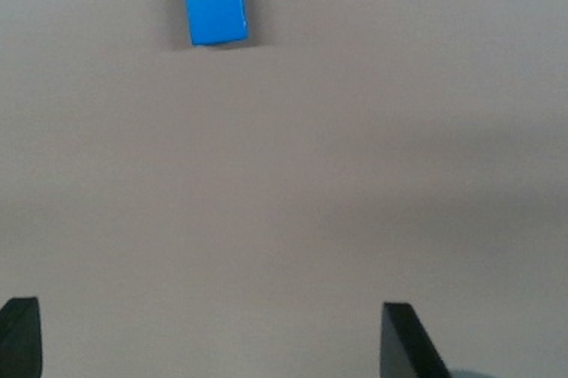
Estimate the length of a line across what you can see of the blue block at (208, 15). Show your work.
Physical size ≈ 4.9 cm
Edge pixels: (189, 18), (244, 10)
Size in the image = √((244 − 189)² + (18 − 10)²) = 56 px
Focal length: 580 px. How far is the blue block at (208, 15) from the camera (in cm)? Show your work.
Distance from the camera = focal length × physical size ÷ size in the image = 580 × 4.9 ÷ 56 = 50.8 cm
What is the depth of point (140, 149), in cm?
58.4
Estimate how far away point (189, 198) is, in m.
0.595
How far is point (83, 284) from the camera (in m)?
0.610
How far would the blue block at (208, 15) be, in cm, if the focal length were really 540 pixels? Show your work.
Distance from the camera = focal length × physical size ÷ size in the image = 540 × 4.9 ÷ 56 = 47.2 cm
